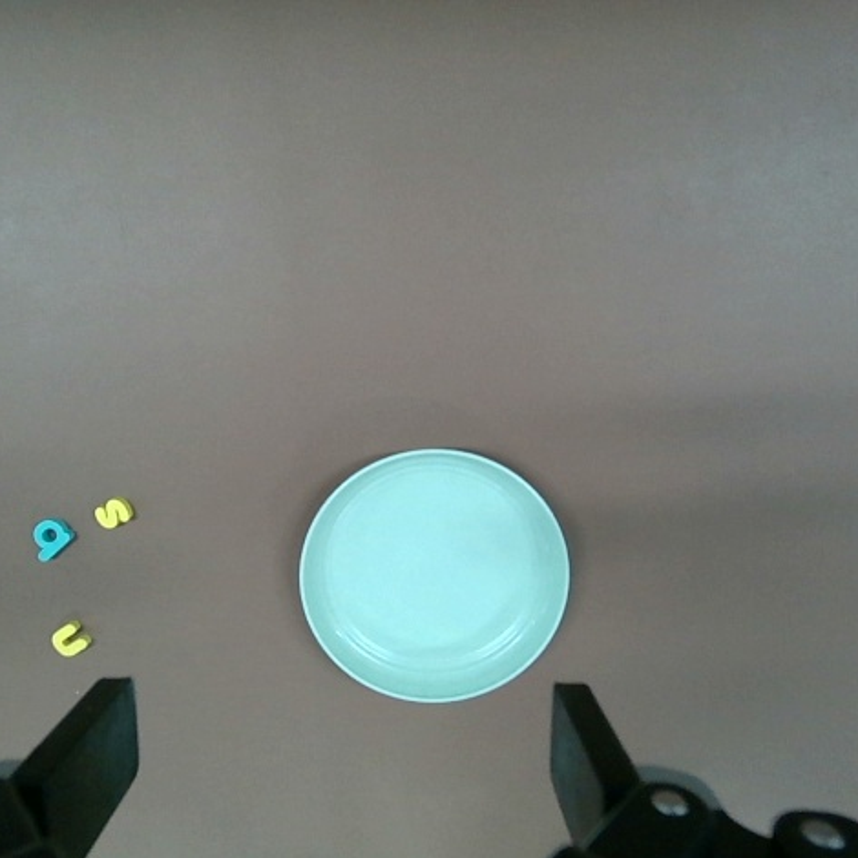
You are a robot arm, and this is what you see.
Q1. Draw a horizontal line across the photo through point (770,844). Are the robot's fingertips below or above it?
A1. above

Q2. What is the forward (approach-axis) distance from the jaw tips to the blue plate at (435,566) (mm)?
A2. approx. 367 mm

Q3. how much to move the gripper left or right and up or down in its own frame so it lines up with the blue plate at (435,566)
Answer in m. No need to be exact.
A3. right 0.04 m, down 0.08 m

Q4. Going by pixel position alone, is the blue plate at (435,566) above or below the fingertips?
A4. above

